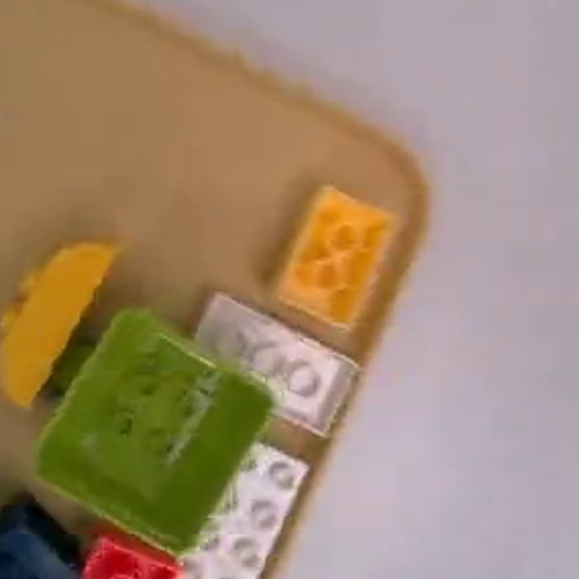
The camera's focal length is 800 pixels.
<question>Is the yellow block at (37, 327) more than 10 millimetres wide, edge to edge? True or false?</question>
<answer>true</answer>
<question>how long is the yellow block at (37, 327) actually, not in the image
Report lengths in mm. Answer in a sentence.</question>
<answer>The longest measurement of the yellow block at (37, 327) is around 57 millimetres.</answer>
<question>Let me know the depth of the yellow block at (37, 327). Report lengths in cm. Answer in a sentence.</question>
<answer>Looking through the camera, the yellow block at (37, 327) is about 28.2 centimetres away.</answer>
